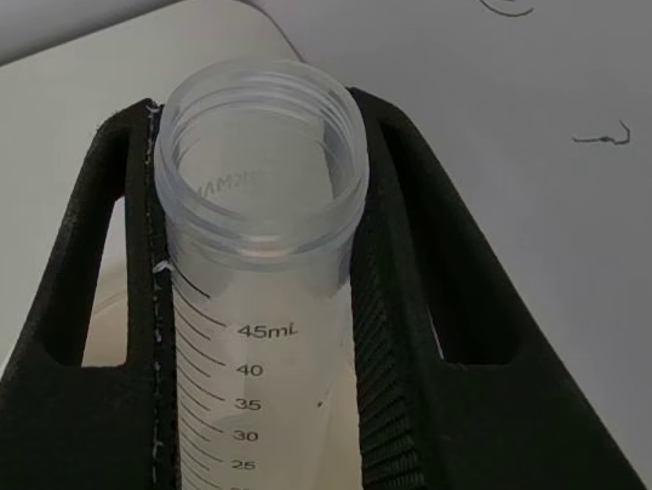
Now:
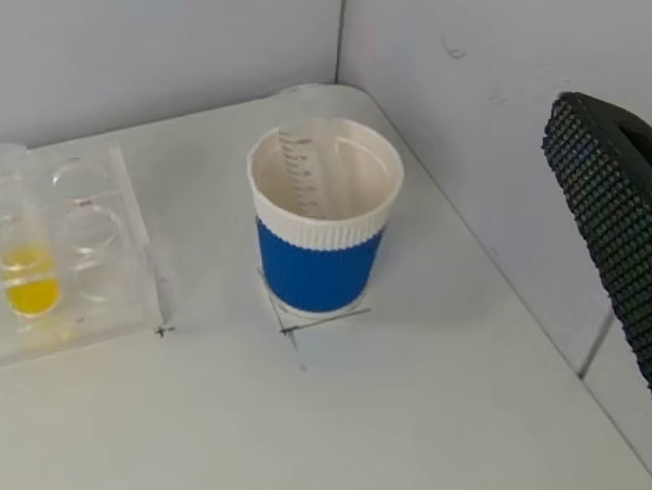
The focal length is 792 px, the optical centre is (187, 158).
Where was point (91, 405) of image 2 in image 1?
out of view
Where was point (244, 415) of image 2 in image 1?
out of view
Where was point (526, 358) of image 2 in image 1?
out of view
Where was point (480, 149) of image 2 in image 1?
[534, 226]
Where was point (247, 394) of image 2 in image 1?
out of view
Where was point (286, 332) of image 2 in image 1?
out of view
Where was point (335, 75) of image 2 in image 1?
out of view
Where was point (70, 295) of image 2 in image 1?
out of view
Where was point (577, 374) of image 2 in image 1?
out of view
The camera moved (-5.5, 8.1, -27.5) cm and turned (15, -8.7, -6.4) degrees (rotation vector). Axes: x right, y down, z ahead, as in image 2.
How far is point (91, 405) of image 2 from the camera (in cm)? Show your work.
In image 1: out of view, so can't triangulate
Depth ≈ 40.6 cm
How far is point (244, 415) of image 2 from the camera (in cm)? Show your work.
In image 1: out of view, so can't triangulate
Depth ≈ 39.7 cm
